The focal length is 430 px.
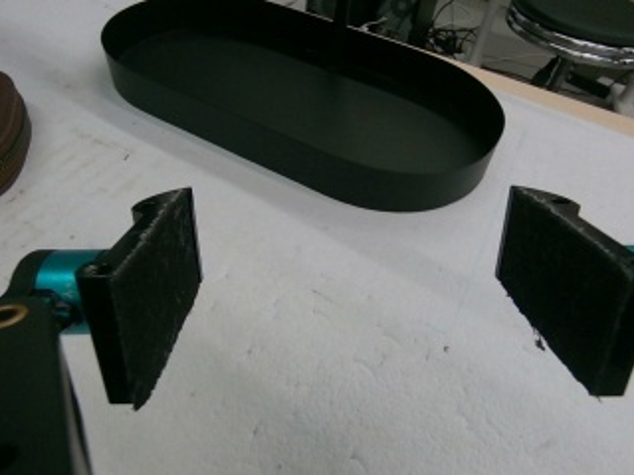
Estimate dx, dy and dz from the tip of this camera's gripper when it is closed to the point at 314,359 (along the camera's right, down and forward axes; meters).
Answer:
(-0.009, 0.045, 0.071)

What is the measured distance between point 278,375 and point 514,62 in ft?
6.921

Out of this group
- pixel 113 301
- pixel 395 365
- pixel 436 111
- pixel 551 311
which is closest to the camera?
pixel 113 301

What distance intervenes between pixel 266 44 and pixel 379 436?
0.331 meters

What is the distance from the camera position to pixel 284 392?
173 mm

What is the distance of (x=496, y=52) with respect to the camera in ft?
6.417

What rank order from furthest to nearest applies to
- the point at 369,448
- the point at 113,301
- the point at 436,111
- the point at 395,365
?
the point at 436,111 → the point at 395,365 → the point at 369,448 → the point at 113,301

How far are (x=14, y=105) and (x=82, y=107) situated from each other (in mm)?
50

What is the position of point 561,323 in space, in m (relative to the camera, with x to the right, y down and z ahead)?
(0.051, 0.018, 0.089)

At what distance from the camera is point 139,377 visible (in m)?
0.077

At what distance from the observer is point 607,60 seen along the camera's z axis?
2.718 ft

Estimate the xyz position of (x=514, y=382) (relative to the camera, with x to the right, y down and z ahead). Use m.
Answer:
(0.085, 0.063, 0.185)

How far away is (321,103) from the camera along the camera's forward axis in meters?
0.323

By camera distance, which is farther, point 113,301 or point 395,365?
point 395,365

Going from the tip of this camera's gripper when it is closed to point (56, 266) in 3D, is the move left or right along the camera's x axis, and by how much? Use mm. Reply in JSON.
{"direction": "left", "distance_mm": 58}

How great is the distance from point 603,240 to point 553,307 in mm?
18

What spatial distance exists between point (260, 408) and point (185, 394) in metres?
0.030

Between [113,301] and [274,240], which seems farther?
[274,240]

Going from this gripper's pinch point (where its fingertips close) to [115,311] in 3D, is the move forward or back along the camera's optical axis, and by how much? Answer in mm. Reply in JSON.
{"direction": "back", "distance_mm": 43}

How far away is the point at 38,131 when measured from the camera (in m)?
0.269

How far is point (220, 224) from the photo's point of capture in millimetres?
231

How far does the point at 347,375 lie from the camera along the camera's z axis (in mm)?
180

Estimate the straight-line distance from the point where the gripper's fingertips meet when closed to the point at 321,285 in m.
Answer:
0.099

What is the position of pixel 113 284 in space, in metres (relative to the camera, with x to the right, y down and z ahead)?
(-0.032, 0.007, 0.068)

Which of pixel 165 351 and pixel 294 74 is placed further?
pixel 294 74

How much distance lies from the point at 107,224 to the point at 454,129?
0.240 meters

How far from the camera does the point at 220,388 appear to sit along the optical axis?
171 mm
